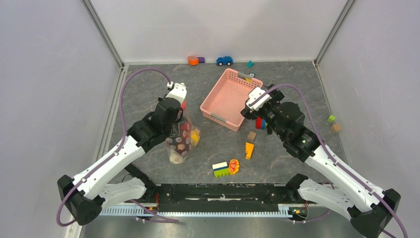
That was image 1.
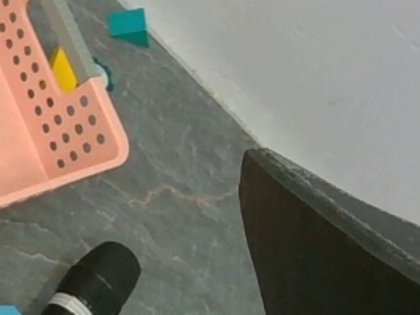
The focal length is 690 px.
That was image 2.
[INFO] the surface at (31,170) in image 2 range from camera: 20.0 inches
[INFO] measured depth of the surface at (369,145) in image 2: 28.9 inches
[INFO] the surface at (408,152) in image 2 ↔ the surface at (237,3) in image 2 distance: 8.7 inches
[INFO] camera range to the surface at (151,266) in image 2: 22.3 inches
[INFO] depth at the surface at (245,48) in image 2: 27.5 inches
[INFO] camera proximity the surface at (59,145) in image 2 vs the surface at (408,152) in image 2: the surface at (59,145) in image 2
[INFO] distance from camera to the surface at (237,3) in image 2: 26.3 inches
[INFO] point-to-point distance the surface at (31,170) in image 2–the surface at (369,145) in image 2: 14.4 inches
